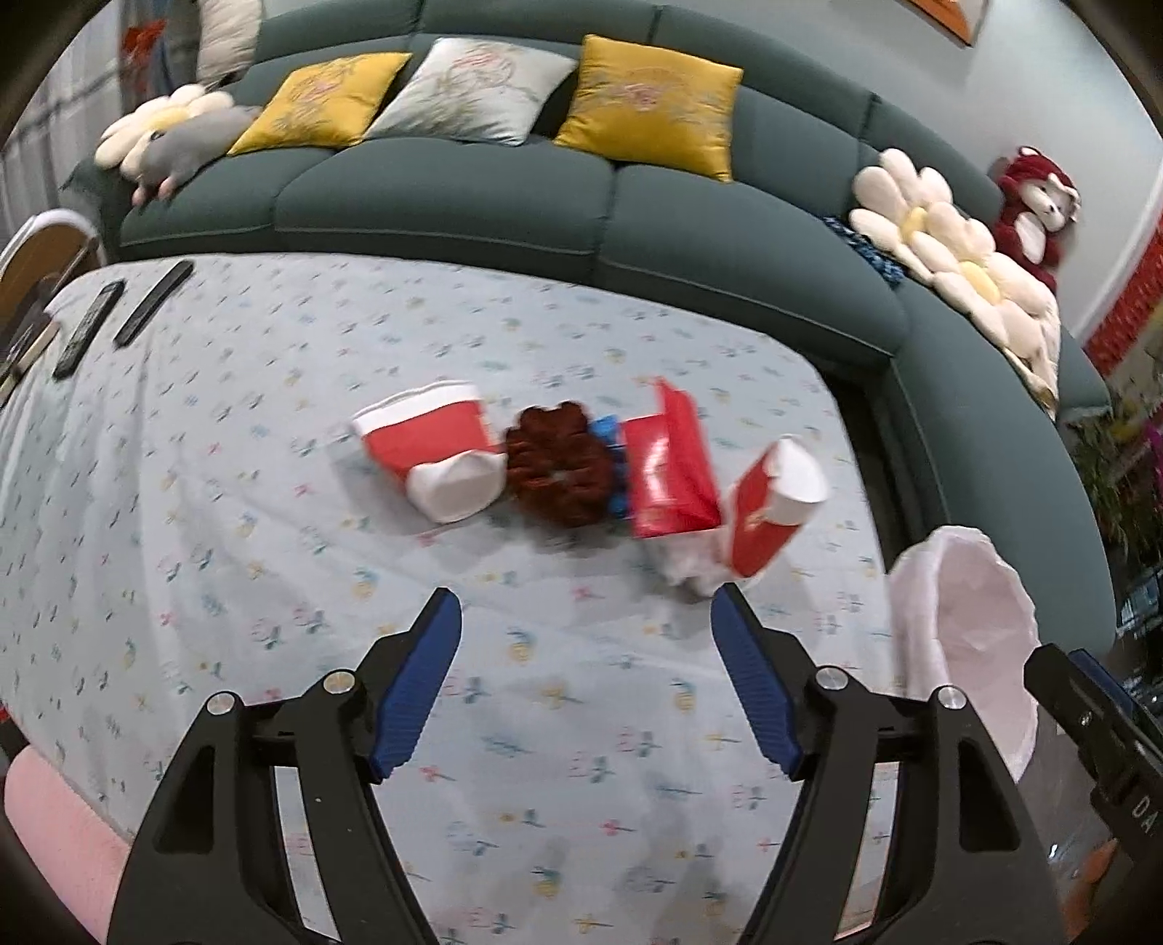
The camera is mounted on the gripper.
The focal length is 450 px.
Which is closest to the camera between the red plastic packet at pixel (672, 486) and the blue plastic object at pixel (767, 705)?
blue plastic object
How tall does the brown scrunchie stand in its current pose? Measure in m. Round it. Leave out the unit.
0.03
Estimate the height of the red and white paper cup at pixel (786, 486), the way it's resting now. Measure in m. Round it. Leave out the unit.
0.08
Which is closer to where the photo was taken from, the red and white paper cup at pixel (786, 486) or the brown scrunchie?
red and white paper cup
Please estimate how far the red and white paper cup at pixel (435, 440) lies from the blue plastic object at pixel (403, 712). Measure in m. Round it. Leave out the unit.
0.20
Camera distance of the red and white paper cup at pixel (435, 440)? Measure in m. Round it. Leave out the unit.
0.25
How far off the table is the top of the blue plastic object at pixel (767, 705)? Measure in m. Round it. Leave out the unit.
0.17
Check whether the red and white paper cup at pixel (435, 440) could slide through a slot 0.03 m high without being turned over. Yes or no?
no
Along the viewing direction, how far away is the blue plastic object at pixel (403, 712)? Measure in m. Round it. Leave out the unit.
0.07
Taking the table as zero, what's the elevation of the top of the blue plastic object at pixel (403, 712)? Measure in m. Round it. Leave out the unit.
0.16
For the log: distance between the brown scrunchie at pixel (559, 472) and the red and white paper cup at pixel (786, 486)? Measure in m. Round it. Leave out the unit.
0.13
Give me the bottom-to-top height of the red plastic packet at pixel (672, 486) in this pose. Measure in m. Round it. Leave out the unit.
0.07
